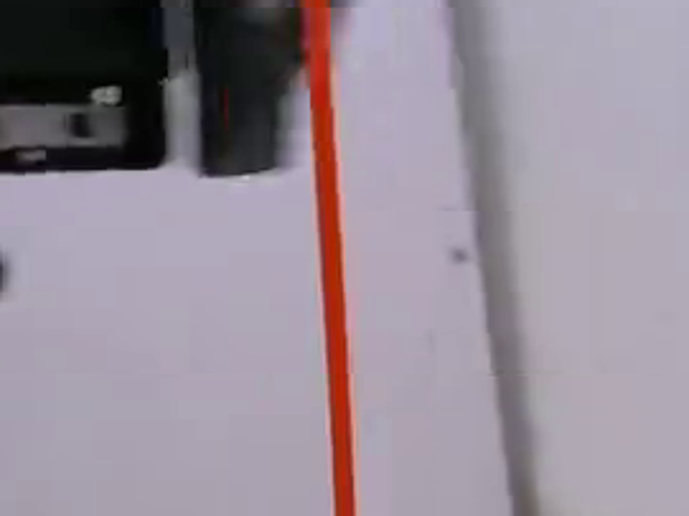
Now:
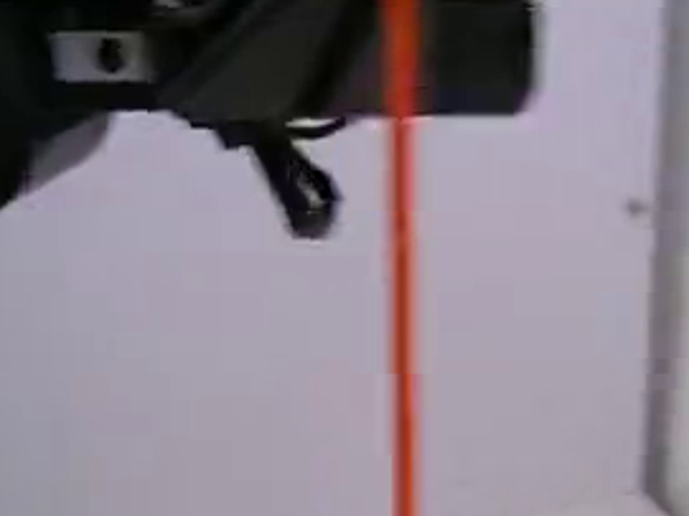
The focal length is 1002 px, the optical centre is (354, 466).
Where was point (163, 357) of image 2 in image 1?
[13, 449]
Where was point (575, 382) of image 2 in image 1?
[430, 429]
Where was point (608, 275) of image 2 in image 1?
[444, 322]
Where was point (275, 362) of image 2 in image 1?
[128, 442]
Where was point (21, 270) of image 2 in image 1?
out of view
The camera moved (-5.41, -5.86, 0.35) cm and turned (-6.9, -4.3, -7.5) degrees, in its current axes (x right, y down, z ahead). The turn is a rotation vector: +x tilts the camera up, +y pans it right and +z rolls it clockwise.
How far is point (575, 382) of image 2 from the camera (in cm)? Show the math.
Same point in image 1: (430, 429)
Lens distortion: small
Corrected for the turn = (430, 429) rotated by (6.9, 4.3, 7.5) degrees = (520, 322)
Parallax in y = 322 − 382 = -60 px
Pixels from centre = 322 − 466 = -144 px
Depth = (focal length × move down − pixels from centre × move ahead) / parallax = (1002 × (-5.86) − (-144) × 0.35) / (-60) = (-5871.72 − (-50.4)) / (-60) = -5821.32 / (-60) = 97.0 cm
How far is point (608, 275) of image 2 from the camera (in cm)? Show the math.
Same point in image 1: (444, 322)
Lens distortion: small
Corrected for the turn = (444, 322) rotated by (6.9, 4.3, 7.5) degrees = (550, 213)
Parallax in y = 213 − 275 = -62 px
Pixels from centre = 213 − 466 = -253 px
Depth = (focal length × move down − pixels from centre × move ahead) / parallax = (1002 × (-5.86) − (-253) × 0.35) / (-62) = (-5871.72 − (-88.55)) / (-62) = -5783.17 / (-62) = 93.3 cm
